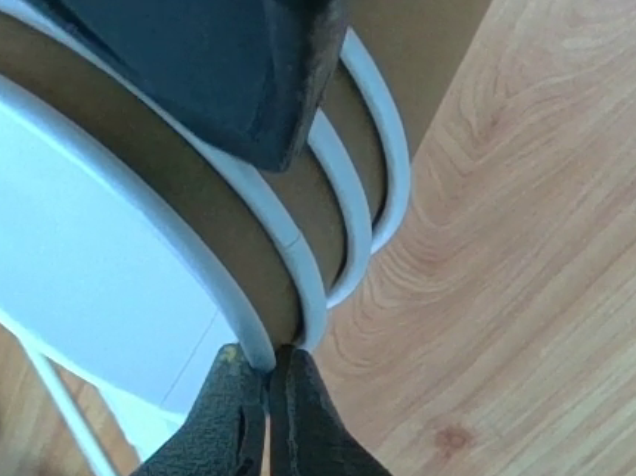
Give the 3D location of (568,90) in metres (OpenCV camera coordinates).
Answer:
(0.070, -0.041, 0.272)

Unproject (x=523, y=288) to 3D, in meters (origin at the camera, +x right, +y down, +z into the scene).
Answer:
(0.065, 0.016, 0.311)

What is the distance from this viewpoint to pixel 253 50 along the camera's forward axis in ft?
0.287

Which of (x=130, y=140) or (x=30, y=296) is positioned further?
(x=30, y=296)

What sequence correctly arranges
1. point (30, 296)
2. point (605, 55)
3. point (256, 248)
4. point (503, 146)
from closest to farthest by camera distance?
point (256, 248)
point (30, 296)
point (605, 55)
point (503, 146)

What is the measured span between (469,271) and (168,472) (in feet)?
0.762

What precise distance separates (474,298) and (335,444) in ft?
0.733

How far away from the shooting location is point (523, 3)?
26.3cm

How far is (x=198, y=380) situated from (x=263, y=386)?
0.048 m

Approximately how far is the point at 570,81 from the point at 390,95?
13.9cm

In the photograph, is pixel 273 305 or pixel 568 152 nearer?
pixel 273 305

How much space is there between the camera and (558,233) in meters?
0.296

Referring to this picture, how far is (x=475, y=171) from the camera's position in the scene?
29.5 centimetres

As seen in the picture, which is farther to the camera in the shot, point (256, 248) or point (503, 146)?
point (503, 146)

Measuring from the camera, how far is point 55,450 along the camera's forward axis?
17.66 inches

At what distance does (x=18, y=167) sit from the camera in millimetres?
161

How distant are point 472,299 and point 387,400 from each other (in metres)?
0.060

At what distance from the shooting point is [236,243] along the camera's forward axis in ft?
0.414

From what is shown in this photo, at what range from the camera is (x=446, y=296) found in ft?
1.063

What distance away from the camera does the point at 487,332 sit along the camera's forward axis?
1.068ft

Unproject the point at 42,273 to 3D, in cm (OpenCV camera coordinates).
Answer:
(-5.0, 0.6, 17.1)

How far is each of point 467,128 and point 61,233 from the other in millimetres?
153

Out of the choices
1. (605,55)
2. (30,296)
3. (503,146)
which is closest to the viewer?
(30,296)
